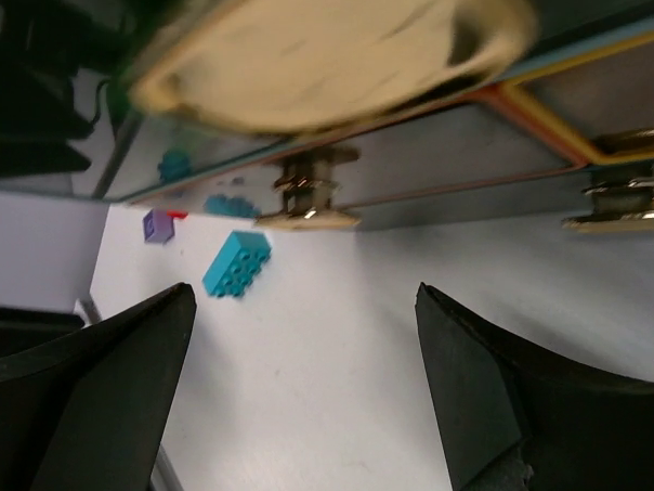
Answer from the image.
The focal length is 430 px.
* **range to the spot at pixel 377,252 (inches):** 11
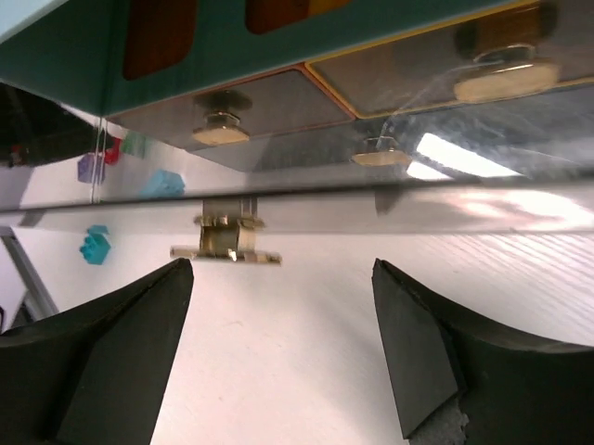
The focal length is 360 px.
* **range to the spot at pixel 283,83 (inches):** 8
